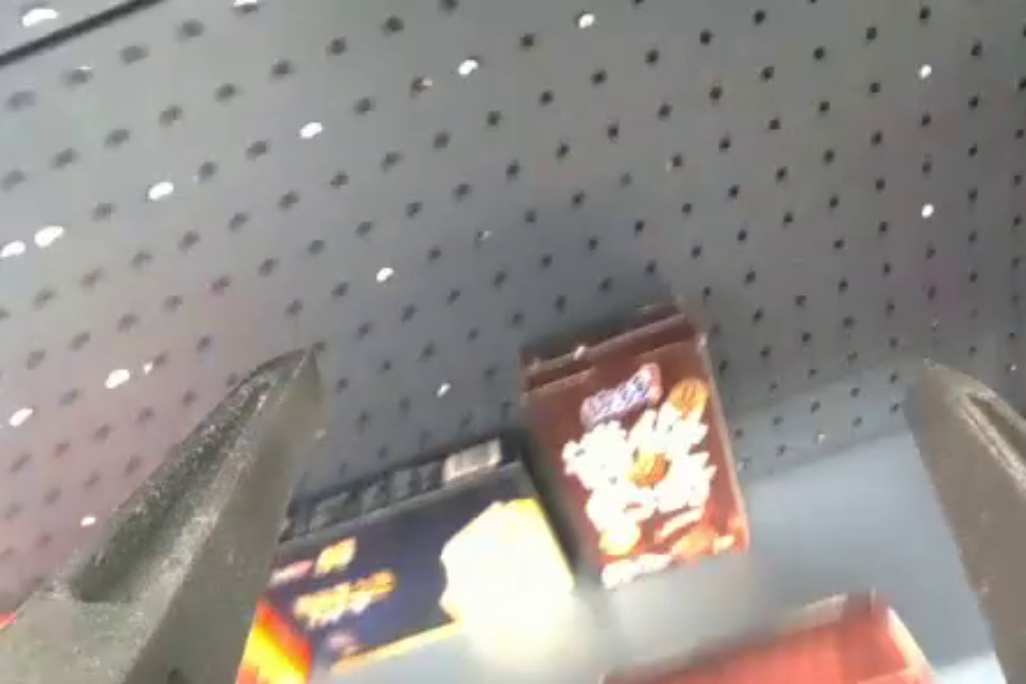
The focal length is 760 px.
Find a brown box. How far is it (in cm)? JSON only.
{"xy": [622, 391], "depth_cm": 37.5}
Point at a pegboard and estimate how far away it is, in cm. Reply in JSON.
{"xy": [149, 192], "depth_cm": 33.1}
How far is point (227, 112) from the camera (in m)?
0.317
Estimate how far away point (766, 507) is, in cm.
46.5
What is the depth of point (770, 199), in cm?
38.1
